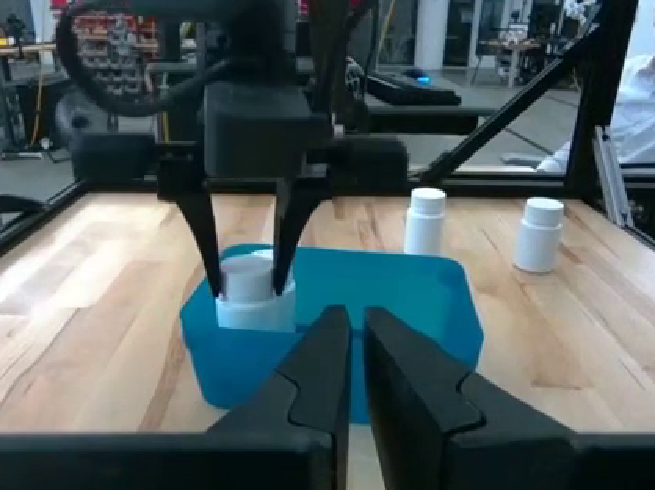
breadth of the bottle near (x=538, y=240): 4.3 centimetres
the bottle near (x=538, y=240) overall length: 7.9 centimetres
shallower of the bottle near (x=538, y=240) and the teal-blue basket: The teal-blue basket
